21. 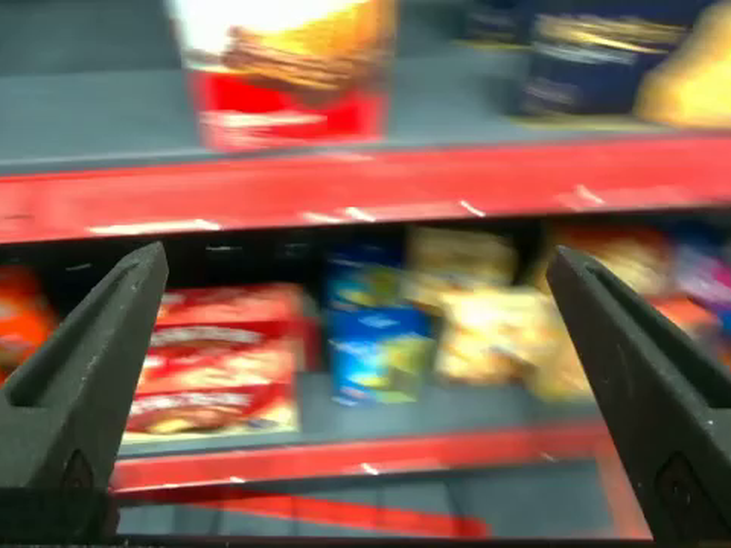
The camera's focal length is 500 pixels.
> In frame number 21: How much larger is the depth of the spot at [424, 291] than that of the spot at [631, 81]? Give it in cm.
24.3
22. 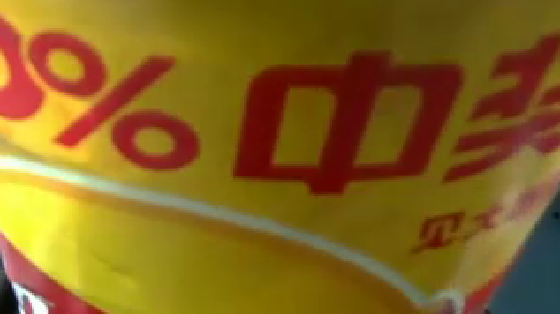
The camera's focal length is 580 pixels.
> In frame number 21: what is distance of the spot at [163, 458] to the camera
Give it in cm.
52.7
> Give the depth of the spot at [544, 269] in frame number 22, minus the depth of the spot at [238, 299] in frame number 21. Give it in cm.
-12.7
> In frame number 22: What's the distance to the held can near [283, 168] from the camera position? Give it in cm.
4.2
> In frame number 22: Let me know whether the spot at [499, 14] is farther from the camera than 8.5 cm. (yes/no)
No
